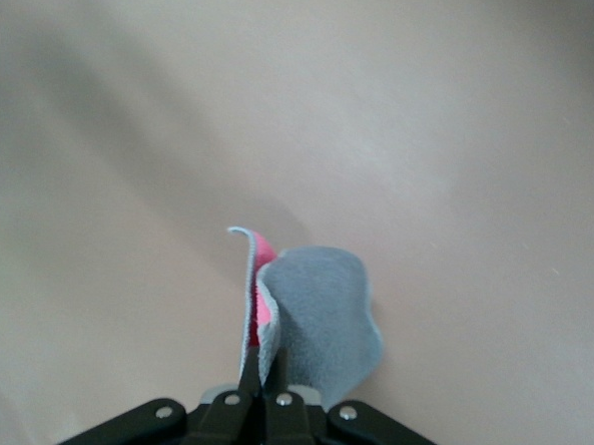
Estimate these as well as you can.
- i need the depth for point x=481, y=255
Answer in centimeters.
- Roughly 43.7 cm.
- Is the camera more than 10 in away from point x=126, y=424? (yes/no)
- No.
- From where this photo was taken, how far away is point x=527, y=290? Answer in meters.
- Roughly 0.425 m.
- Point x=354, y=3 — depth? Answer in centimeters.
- Roughly 48.1 cm.
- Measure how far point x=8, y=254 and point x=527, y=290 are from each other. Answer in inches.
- Roughly 27.1 in.
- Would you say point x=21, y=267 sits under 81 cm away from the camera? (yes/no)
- Yes.
